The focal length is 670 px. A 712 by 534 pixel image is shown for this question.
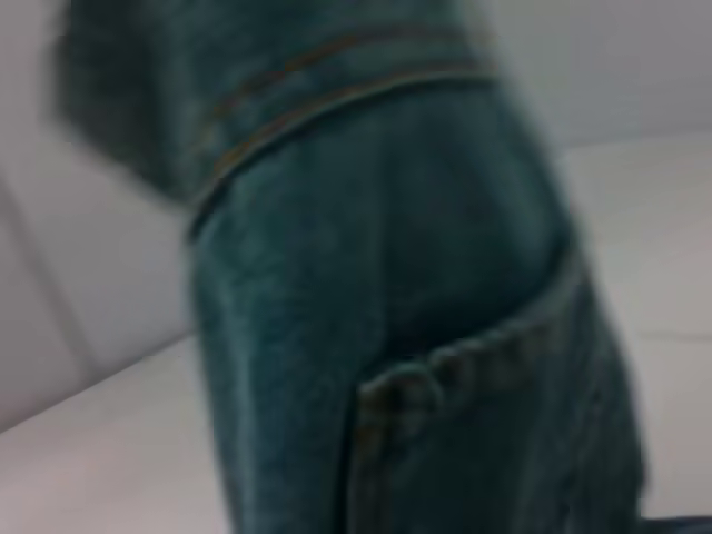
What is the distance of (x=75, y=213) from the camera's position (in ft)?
2.075

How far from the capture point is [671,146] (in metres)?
0.898

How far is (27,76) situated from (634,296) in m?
0.528

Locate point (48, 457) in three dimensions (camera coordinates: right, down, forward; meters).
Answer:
(-0.247, 0.149, 0.535)

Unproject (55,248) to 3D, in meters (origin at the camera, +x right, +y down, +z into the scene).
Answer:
(-0.283, -0.019, 0.625)

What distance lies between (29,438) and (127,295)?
159 mm

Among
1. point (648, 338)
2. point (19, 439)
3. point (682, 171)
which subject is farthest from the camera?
point (682, 171)

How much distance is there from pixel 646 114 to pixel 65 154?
69.7 cm

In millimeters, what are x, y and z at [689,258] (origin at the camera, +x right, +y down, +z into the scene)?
(259, -8, 540)

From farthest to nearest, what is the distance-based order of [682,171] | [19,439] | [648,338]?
[682,171], [19,439], [648,338]

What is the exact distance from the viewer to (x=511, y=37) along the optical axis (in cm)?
86.3

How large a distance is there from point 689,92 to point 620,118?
0.279ft

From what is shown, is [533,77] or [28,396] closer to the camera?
[28,396]

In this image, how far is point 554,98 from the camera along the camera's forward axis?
903 mm

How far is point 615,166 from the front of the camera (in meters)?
0.890

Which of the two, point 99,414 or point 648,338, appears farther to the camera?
point 99,414

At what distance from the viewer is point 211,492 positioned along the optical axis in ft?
1.351

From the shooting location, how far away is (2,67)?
0.574 m

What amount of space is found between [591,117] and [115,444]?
0.708 meters

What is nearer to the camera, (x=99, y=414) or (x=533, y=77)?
(x=99, y=414)

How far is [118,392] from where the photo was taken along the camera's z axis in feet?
2.076

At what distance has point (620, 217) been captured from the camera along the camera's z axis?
2.278ft

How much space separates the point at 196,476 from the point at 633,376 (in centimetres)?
27.6
